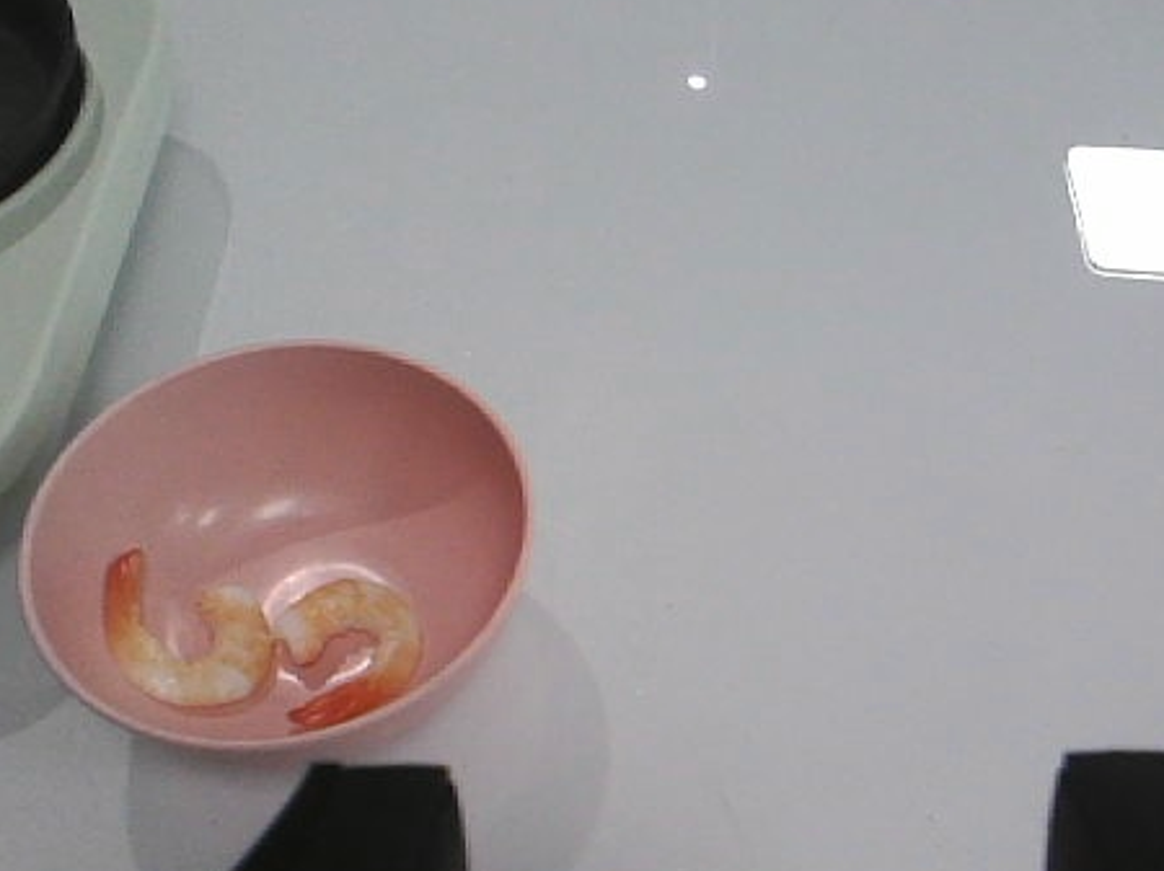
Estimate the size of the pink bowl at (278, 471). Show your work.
Real size: about 13.1 cm
Opposite edges: (24, 545), (526, 545)
Size in pixels = 526 - 24 = 502 px
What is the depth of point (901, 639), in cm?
41.9
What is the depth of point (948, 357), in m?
0.489
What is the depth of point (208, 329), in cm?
46.0
